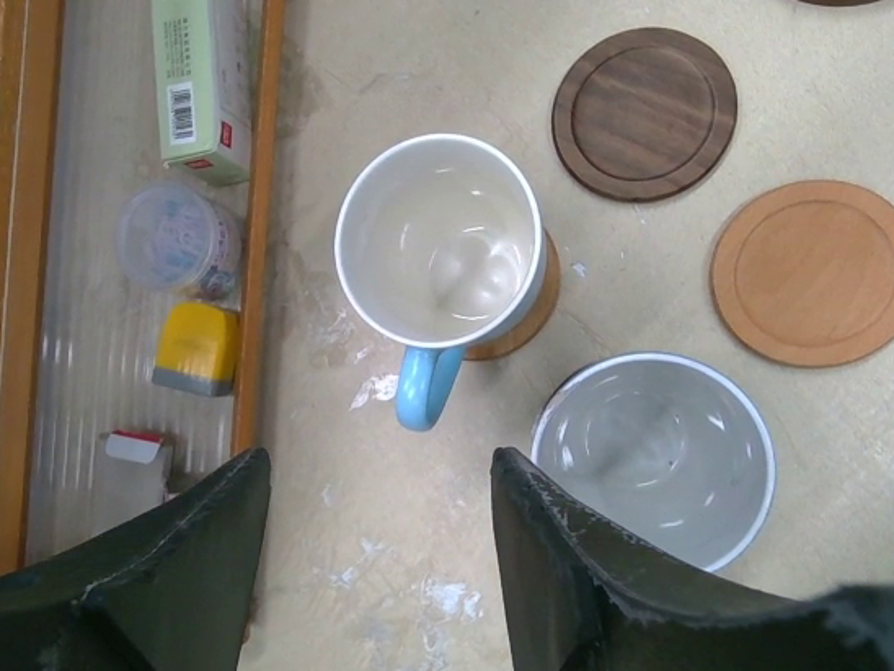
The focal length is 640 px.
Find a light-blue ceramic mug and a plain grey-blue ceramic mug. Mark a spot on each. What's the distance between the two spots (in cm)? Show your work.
Light-blue ceramic mug: pixel (439, 244), depth ~ 33.9 cm
Plain grey-blue ceramic mug: pixel (655, 454), depth ~ 31.2 cm
Offset across the image ~ 15.1 cm
Depth offset = 33.9 - 31.2 = 2.7 cm
Total distance = sqrt(offset across the image**2 + depth offset**2) = sqrt(15.1**2 + 2.7**2) = 15.3 cm
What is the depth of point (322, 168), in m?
0.38
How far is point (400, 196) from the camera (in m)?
0.28
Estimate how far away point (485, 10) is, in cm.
35.3
